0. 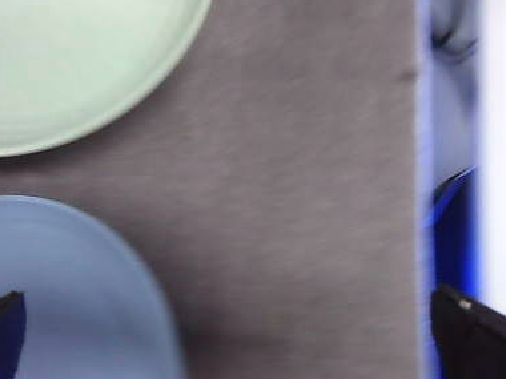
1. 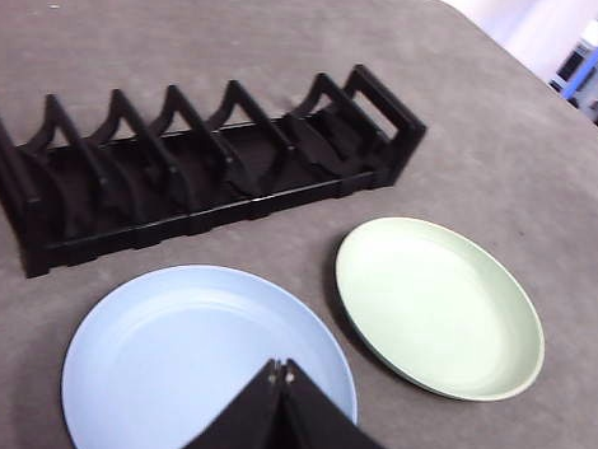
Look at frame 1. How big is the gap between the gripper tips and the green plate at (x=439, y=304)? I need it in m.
0.435

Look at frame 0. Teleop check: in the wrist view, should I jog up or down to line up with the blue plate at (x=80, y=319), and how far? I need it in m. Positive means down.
0.105

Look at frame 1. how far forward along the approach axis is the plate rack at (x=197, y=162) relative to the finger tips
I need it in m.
0.411

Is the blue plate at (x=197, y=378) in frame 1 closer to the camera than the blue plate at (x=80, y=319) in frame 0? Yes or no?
no

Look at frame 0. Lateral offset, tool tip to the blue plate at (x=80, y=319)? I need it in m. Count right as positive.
-0.078

